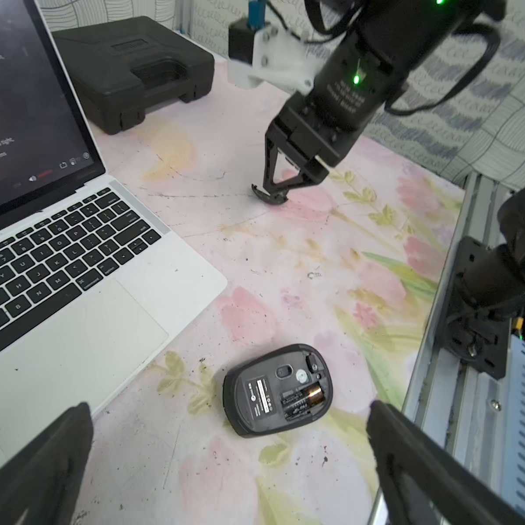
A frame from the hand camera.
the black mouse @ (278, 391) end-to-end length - 0.096 metres
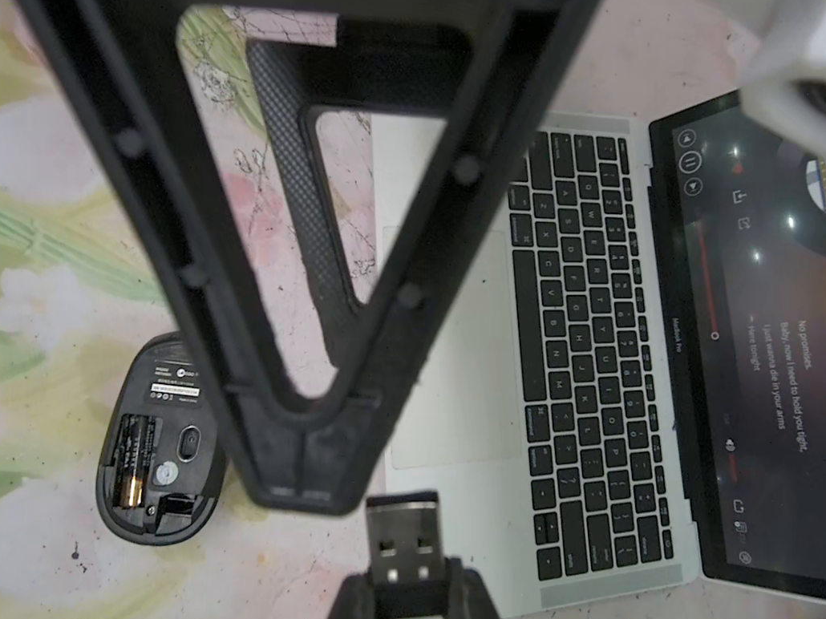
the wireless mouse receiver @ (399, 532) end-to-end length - 0.020 metres
